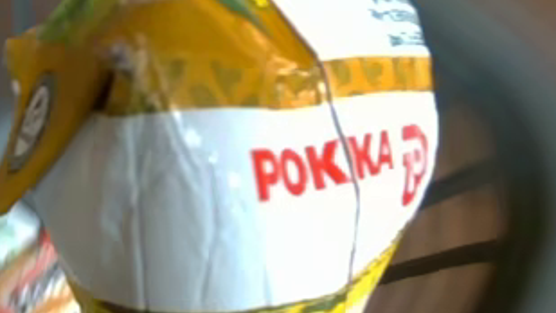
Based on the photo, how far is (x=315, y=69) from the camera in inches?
2.45

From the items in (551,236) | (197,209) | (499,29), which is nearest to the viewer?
(197,209)

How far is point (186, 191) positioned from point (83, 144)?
0.043ft

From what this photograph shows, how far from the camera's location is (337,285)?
63 mm

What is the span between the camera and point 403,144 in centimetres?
6.9

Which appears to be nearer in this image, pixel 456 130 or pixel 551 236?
pixel 551 236

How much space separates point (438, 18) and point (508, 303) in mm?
108

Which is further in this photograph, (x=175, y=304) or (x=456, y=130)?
(x=456, y=130)

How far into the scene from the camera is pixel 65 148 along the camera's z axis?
0.201 ft

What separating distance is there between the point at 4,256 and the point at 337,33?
33.3cm

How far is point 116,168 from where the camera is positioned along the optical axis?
56 millimetres

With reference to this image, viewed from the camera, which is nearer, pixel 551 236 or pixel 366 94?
pixel 366 94

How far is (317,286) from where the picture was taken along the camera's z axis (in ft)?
0.199

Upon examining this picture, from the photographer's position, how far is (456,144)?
24.9 cm

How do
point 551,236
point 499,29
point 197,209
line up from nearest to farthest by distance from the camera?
point 197,209
point 551,236
point 499,29

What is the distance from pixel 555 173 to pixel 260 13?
0.191 m

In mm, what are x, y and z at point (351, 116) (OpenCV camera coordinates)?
(8, -4, 64)

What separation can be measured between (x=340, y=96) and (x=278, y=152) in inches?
0.41

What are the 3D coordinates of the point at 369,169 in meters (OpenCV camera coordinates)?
(0.010, 0.002, 0.065)

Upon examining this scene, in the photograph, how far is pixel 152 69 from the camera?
0.056m

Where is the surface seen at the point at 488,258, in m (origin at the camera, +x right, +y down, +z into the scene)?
(0.077, 0.038, 0.223)

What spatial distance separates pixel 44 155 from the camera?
62mm
